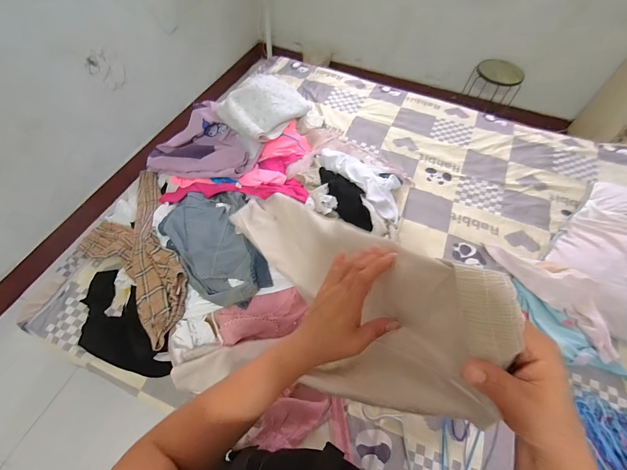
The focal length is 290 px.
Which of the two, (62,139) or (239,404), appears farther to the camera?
(62,139)

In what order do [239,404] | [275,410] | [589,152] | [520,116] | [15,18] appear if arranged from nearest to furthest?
[239,404] < [275,410] < [15,18] < [589,152] < [520,116]

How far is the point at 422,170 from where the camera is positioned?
4.251ft

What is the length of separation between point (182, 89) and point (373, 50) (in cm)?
137.9

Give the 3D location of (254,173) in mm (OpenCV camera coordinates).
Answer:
(-216, -223, 1071)

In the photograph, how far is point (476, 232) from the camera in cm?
113.8

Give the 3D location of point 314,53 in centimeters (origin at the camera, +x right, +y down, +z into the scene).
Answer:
(1.1, -132.9, 214.4)

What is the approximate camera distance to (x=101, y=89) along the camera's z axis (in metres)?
1.380

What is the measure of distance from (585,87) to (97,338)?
2.770 m

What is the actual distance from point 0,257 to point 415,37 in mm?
2653

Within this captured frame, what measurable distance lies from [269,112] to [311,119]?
26.9 cm

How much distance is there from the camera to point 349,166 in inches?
45.99

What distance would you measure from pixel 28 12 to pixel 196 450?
1484mm

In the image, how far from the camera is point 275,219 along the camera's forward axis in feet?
3.000

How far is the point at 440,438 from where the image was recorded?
2.516 feet

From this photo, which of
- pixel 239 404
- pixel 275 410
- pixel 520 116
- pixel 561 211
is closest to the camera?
pixel 239 404

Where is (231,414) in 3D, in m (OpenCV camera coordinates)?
(-0.093, 0.205, 0.335)

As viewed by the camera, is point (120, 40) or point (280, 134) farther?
point (120, 40)

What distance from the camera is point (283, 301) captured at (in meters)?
0.835

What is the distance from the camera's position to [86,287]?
94.0cm

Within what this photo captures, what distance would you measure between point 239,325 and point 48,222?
47.68 inches

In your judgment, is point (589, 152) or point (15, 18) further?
point (589, 152)

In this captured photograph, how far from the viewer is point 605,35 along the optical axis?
1.633 m
